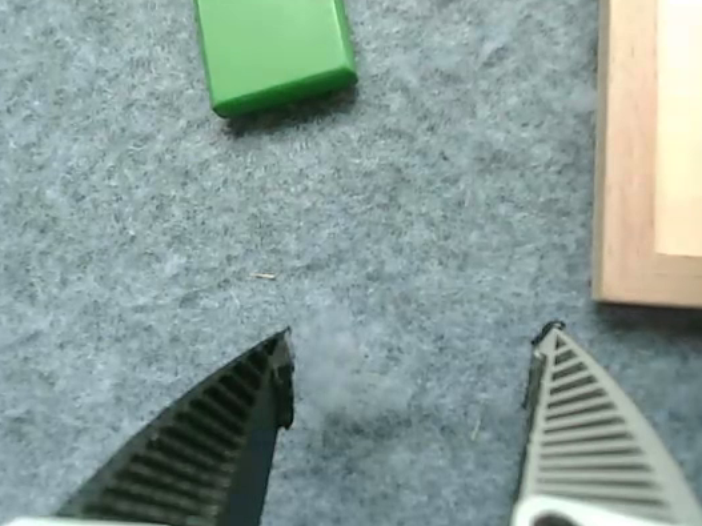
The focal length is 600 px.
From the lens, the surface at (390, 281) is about 13.8 cm away.
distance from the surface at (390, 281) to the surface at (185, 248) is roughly 5.1 cm
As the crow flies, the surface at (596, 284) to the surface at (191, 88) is 10.6 cm.
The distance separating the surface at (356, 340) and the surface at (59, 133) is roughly 9.6 cm.
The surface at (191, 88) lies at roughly 15.2 cm from the camera.
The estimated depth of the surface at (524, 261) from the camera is 13.5 cm.
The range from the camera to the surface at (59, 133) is 15.7 cm.
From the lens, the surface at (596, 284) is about 12.6 cm away.
